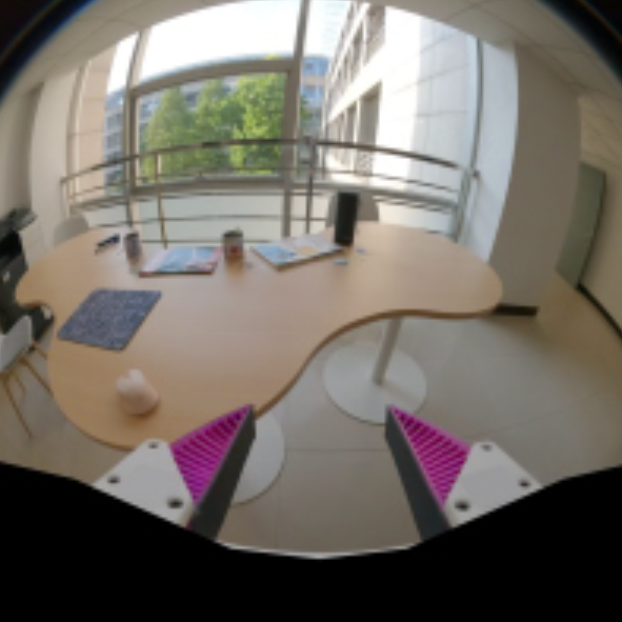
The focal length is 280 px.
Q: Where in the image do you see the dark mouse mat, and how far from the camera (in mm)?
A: 108,317, 607 millimetres
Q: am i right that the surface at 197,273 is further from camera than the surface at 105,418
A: Yes.
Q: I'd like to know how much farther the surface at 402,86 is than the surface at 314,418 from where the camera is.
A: 866 millimetres.
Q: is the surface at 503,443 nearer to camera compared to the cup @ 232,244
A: No.
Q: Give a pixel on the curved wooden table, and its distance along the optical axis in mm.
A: 282,314, 677 millimetres
